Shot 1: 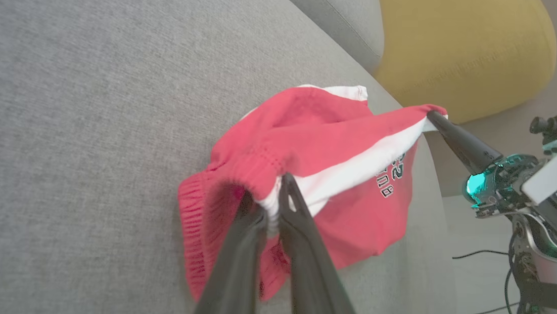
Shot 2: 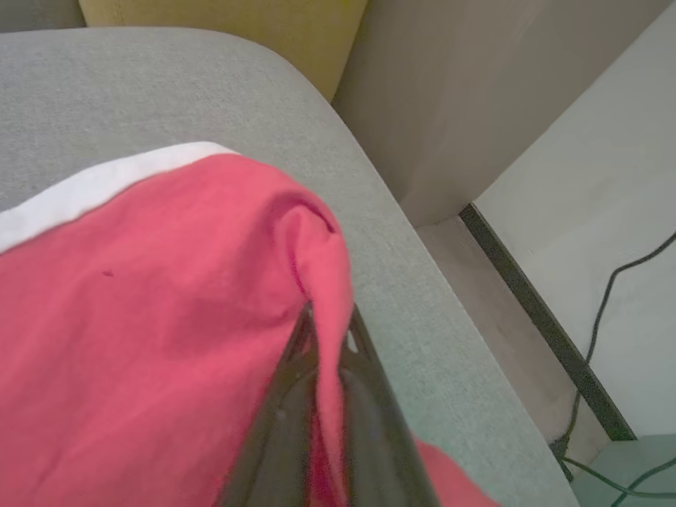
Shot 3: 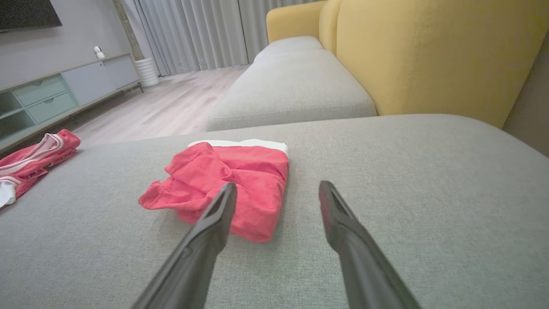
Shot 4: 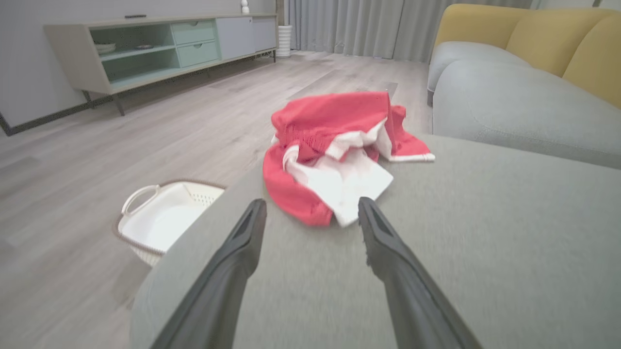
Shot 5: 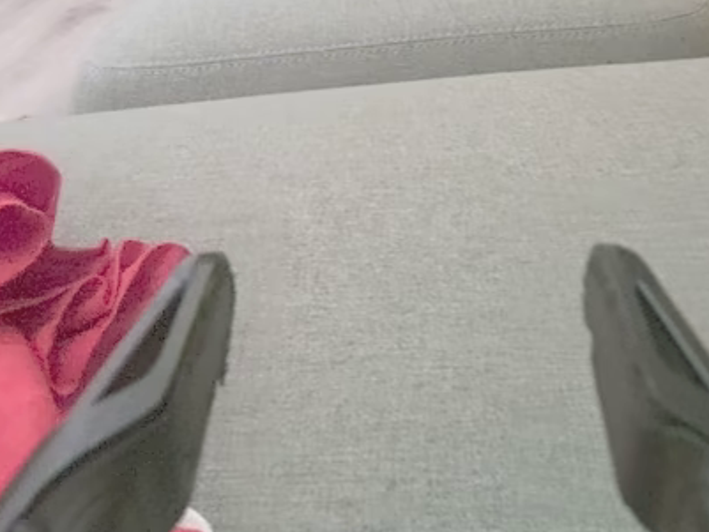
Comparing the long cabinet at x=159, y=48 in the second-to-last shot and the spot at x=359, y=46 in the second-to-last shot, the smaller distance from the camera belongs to the long cabinet at x=159, y=48 in the second-to-last shot.
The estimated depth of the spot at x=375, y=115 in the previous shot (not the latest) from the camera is 0.33m.
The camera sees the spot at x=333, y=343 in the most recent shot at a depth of 0.28m.
